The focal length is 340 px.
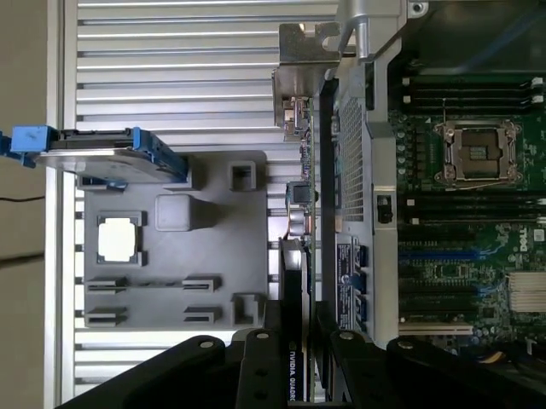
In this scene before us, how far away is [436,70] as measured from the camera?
380 mm

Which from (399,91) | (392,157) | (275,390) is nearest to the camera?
(275,390)

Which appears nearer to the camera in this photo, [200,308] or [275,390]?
[275,390]

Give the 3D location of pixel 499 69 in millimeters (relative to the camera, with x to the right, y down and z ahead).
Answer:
(254, -156, 375)

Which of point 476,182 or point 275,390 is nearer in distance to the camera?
point 275,390

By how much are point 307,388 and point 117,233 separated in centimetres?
30.6

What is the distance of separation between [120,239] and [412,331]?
0.342 m

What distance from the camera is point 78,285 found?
0.401 m

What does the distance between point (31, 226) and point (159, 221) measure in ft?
4.051

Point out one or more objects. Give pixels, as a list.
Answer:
- gpu (308,171)

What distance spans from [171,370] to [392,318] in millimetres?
177

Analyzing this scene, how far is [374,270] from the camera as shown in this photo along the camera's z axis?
0.758 ft

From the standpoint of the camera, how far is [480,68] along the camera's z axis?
1.226 feet

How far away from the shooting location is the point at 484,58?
0.352 m

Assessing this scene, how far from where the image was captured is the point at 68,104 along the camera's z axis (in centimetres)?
41.0

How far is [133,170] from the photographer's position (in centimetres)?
31.7

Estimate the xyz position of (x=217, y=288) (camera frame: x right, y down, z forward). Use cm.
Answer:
(-6.6, 9.4, 39.4)

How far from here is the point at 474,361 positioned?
14.23 inches
